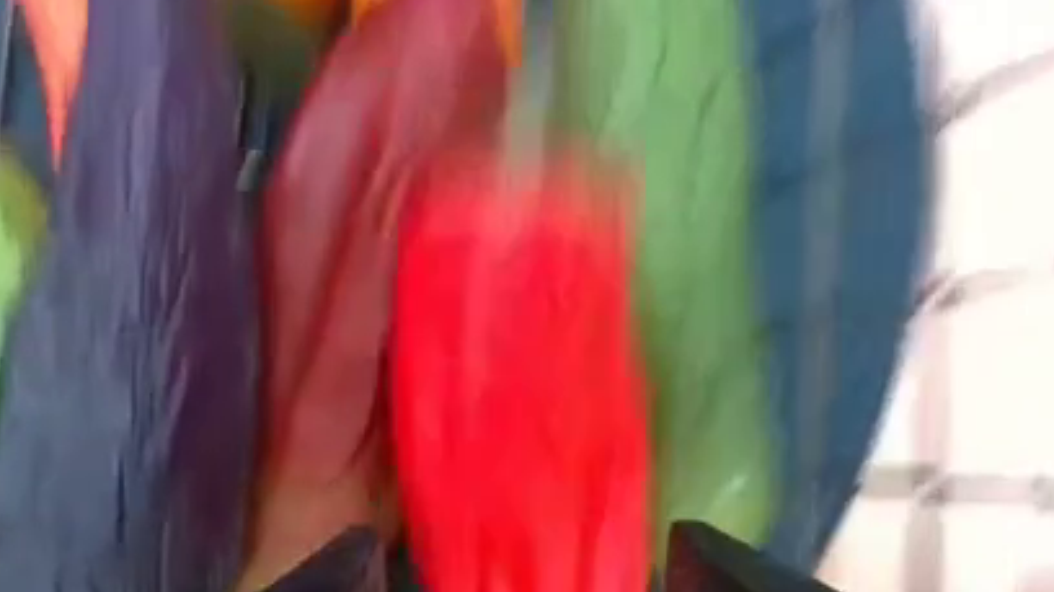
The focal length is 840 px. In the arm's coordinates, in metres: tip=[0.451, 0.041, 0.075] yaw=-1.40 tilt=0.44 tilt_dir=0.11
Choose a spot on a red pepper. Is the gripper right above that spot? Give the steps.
Red pepper: at (515, 500)
Where the gripper would land: (524, 562)
Error right in the image ≈ -0.001 m
Error up in the image ≈ 0.008 m
Image right, in the arm's axes = (cos(yaw), sin(yaw)) = (cos(-1.40), sin(-1.40)) = (0.170, -0.985)
Image up, in the arm's axes = (-sin(yaw), cos(yaw)) = (0.985, 0.170)
Move = error right * image right + error up * image up = -0.001 * (0.170, -0.985) + 0.008 * (0.985, 0.170) = (0.008, 0.002) m
Target = tip + move = (0.451, 0.041) + (0.008, 0.002) = (0.459, 0.043) m
Distance to move = sqrt(0.008^2 + 0.002^2) = 0.008 m
Lined up (within 0.02 m)? 0.008 < 0.02, so yes
